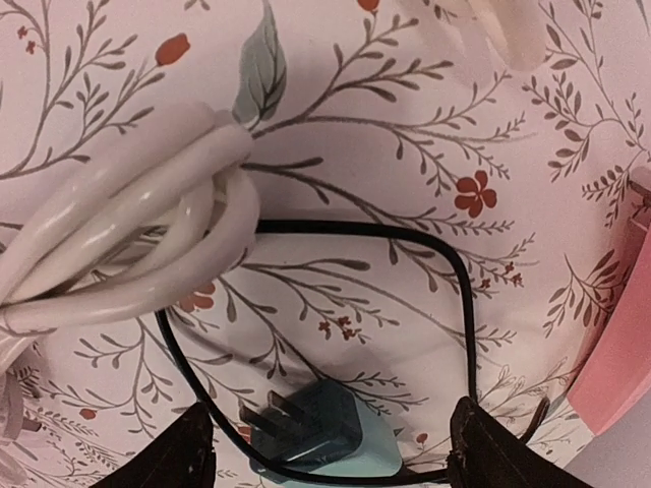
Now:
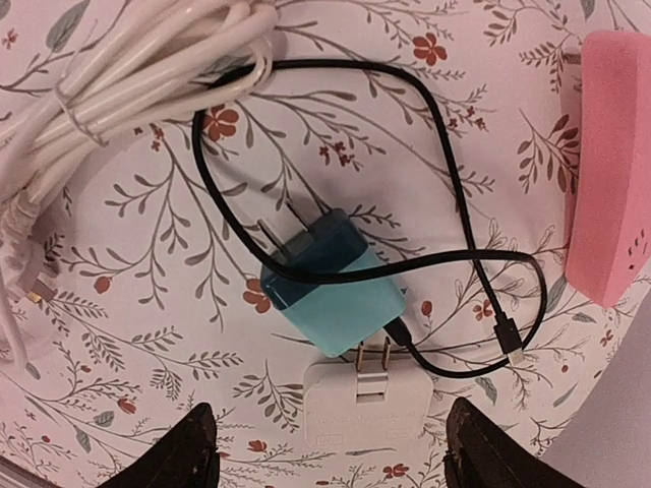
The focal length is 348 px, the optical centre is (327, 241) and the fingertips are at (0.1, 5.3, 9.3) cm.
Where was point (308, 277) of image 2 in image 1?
[305, 472]
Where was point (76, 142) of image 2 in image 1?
[15, 340]
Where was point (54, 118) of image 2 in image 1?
out of view
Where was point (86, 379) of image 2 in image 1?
[84, 469]
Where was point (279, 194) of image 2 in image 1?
[270, 366]
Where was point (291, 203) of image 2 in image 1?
[284, 373]
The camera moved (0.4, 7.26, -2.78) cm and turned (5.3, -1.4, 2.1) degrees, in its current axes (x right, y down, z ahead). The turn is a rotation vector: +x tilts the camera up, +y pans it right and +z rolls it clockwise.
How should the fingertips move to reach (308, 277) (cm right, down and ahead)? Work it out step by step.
Match in image 1: (305, 472)
Lens distortion: too large to triangulate
Estimated depth ≈ 11.9 cm
Right of the camera = (x − centre x) × depth / focal length = (308 − 327) × 11.9 / 348 = -0.6 cm
Down from the camera = (y − centre y) × depth / focal length = (277 − 241) × 11.9 / 348 = 1.2 cm
Offset = (right, down, depth) − fingertips = (-0.6, 1.2, 11.9) − (0.1, 5.3, 9.3) = (-0.7, -4.1, 2.6) cm
Between the fingers? no
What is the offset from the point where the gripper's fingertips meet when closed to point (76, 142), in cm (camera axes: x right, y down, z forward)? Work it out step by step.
Match in image 1: (15, 340)
Lens distortion: too large to triangulate
Estimated depth ≈ 9.7 cm
Right of the camera ≈ -8.9 cm
Down from the camera ≈ -3.5 cm
Offset = (right, down, depth) − fingertips = (-8.9, -3.5, 9.7) − (0.1, 5.3, 9.3) = (-9.0, -8.8, 0.4) cm
Between the fingers? no
